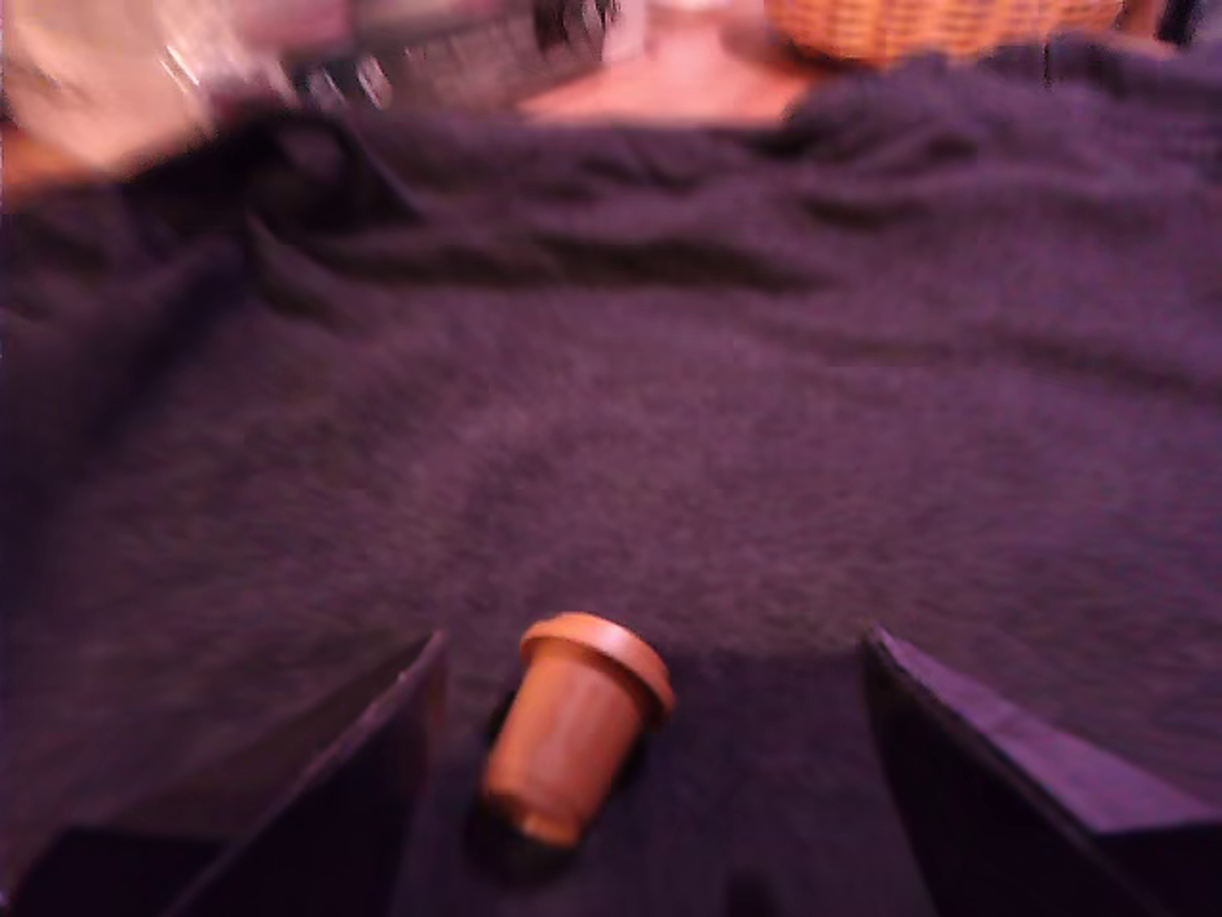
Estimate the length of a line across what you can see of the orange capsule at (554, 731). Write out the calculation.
Actual size ≈ 3.7 cm
Opposite edges: (500, 809), (627, 630)
Apparent size = sqrt((627 - 500)^2 + (809 - 630)^2) = 219 px
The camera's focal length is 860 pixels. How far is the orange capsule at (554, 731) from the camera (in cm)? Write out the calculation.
Depth = focal length * actual size / apparent size = 860 * 3.7 / 219 = 14.5 cm
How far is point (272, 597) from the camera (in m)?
0.186
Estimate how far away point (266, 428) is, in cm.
22.8
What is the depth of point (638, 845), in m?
0.151
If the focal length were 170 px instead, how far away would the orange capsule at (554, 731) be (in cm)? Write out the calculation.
Depth = focal length * actual size / apparent size = 170 * 3.7 / 219 = 2.9 cm
